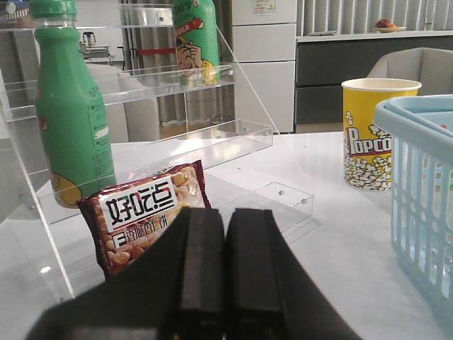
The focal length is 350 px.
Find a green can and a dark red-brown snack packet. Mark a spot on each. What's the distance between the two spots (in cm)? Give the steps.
Green can: at (194, 15), depth ≈ 50.4 cm
Dark red-brown snack packet: at (126, 215), depth ≈ 34.9 cm
Offset across the image ≈ 26.7 cm
Depth offset = 50.4 - 34.9 = 15.5 cm
Distance = √(offset across the image² + depth offset²) = √(26.7² + 15.5²) = 30.9 cm
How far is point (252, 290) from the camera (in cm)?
7.5
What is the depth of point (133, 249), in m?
0.350
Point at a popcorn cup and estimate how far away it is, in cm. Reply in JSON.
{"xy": [367, 144], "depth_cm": 57.7}
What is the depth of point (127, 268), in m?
0.078
